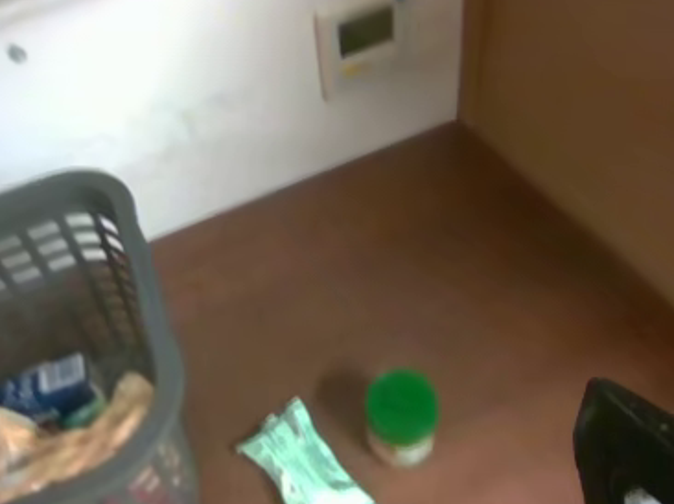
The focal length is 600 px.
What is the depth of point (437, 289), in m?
0.733
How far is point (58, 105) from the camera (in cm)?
67.7
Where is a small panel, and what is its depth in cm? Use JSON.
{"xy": [360, 32], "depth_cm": 76.8}
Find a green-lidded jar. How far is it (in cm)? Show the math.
Pixel: (398, 416)
Edge pixels: (401, 368), (401, 466)
Span in the image = 466 - 368 = 98 px
Actual span ≈ 9.5 cm
Distance from the camera = focal length * actual span / span in the image = 600 * 9.5 / 98 = 58.2 cm
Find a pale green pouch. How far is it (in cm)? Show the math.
Pixel: (304, 464)
Edge pixels: (280, 492), (332, 454)
Span in the image = sqrt((332 - 280)^2 + (492 - 454)^2) = 64 px
Actual span ≈ 6.6 cm
Distance from the camera = focal length * actual span / span in the image = 600 * 6.6 / 64 = 61.9 cm
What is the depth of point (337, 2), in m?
0.734
